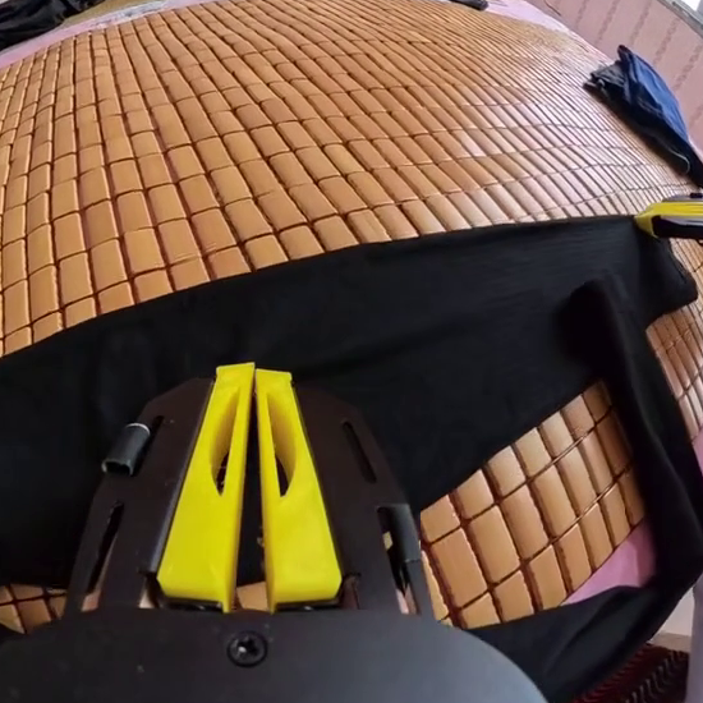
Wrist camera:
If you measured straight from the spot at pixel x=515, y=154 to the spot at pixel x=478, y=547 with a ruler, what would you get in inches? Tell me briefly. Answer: ~12.0 inches
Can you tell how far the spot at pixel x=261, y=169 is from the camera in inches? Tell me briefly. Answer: Approximately 8.2 inches.
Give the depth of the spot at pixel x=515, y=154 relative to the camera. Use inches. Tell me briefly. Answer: 11.2 inches from the camera.
